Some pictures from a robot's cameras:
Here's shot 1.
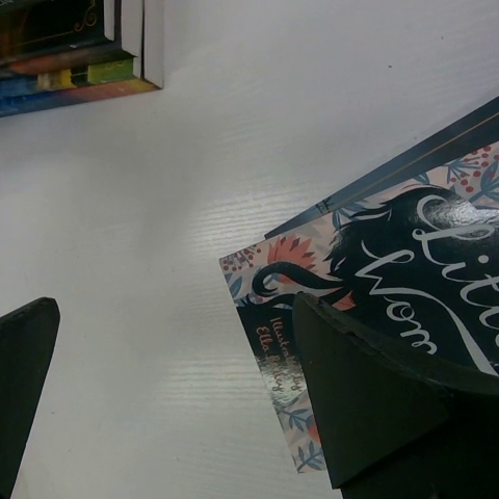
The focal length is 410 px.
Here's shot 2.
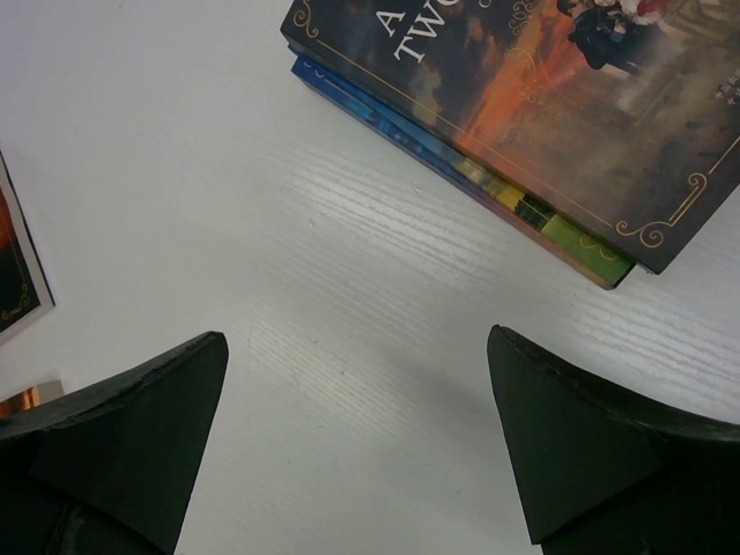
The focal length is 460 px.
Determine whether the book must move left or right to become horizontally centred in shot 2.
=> left
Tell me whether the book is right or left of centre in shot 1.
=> left
